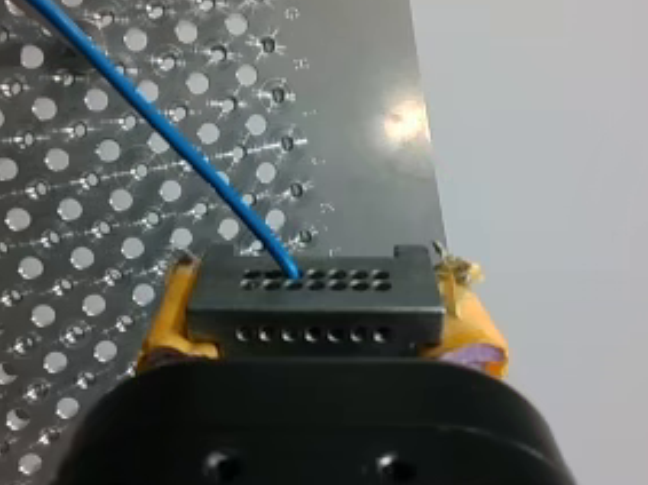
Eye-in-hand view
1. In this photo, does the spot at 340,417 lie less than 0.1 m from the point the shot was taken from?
yes
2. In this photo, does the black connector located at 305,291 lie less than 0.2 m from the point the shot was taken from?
yes
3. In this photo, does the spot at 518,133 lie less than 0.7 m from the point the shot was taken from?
yes
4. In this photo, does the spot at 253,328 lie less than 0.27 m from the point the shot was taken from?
yes
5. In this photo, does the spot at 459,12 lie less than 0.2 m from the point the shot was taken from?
no
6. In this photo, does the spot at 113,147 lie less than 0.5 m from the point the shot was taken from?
yes
